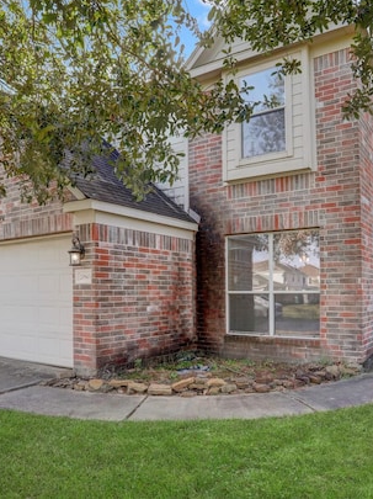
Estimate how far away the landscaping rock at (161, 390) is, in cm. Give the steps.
Endpoints: (147, 389), (172, 390)
Actual size ~ 33.1 cm
Apparent size = sqrt((172 - 147)**2 + (390 - 389)**2) = 25 px
Focal length ~ 440 px
Depth = focal length * actual size / apparent size = 440 * 33.1 / 25 = 582.6 cm
